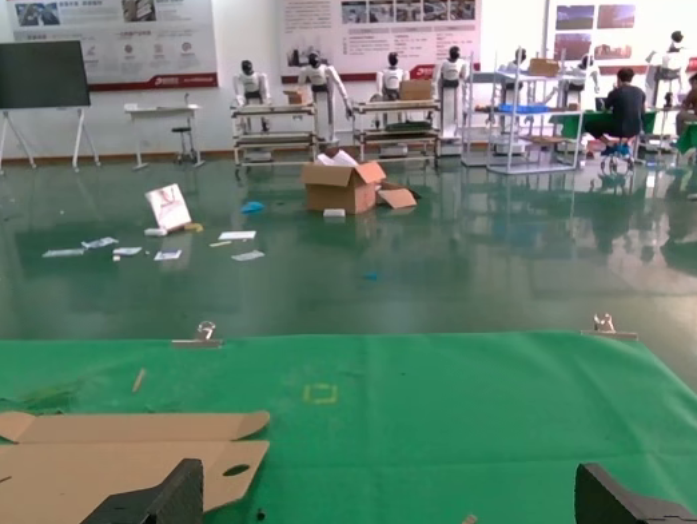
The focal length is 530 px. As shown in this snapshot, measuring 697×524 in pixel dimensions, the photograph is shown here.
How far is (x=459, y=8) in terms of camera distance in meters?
6.25

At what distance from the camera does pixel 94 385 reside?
2.183ft

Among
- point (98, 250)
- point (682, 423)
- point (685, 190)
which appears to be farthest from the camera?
point (685, 190)

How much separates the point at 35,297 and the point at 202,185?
2.68m

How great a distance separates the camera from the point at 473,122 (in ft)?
22.01

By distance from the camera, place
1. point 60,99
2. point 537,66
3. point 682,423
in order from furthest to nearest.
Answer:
point 60,99, point 537,66, point 682,423

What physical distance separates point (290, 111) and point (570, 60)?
134.80 inches

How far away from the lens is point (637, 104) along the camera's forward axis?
5525 mm

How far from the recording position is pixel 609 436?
53.4 centimetres

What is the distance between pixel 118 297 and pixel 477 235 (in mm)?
2595

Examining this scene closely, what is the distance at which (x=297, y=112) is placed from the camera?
6.21 m

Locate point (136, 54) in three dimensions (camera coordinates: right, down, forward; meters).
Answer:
(-2.542, -2.495, 6.235)

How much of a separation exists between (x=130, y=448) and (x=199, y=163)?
251.42 inches

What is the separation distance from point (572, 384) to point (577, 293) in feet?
8.82

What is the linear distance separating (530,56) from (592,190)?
210.8cm

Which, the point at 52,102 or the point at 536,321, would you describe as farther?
the point at 52,102

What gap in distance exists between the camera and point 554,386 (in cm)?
62.3

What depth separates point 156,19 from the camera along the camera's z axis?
6.13 metres

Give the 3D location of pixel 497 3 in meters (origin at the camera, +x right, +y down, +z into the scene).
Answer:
(1.791, -3.111, 6.161)

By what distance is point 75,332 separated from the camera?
8.629 feet

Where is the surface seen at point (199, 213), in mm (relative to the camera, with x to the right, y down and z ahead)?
(-1301, -427, 4592)

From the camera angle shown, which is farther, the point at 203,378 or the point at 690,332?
the point at 690,332

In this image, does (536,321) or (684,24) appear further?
(684,24)
